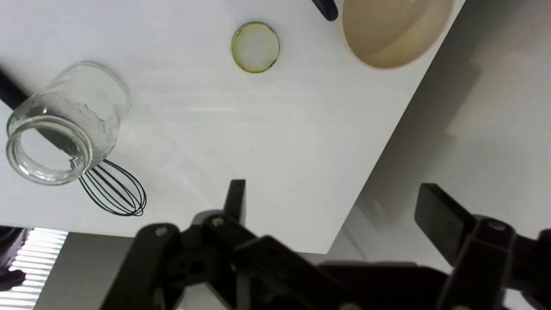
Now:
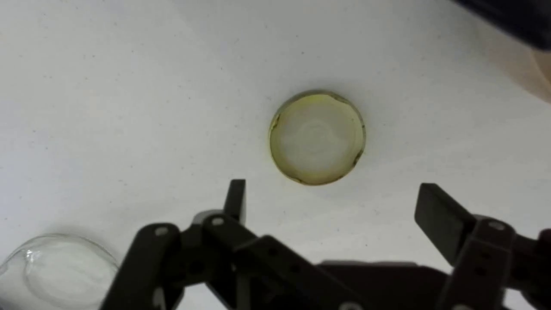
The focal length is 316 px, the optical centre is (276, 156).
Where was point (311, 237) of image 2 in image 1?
[241, 103]
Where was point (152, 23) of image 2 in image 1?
out of view
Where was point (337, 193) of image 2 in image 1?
[259, 81]
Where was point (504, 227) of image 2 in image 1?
on the gripper
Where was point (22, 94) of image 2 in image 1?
out of view
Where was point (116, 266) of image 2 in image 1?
[125, 94]
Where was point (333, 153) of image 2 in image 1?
[262, 58]
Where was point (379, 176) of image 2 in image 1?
[282, 77]
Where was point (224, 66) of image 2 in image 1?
out of view
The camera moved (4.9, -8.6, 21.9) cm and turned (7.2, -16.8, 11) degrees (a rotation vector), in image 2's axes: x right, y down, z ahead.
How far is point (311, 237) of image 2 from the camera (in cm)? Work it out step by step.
Same point in image 1: (241, 103)
Lens distortion: small
Without the rotation = (241, 103) rotated by (-7.2, 16.8, -11) degrees = (328, 142)
Parallax in y = 142 - 237 = -95 px
Pixels from centre = 142 - 156 = -14 px
Depth = (focal length · move down - pixels from centre · move ahead) / parallax = (316 · (-8.6) - (-14) · 21.9) / (-95) = (-2717.6 - (-306.6)) / (-95) = -2411 / (-95) = 25.4 cm
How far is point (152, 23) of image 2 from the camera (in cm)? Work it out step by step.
Same point in image 1: out of view, so can't triangulate
Estimated depth ≈ 19.4 cm
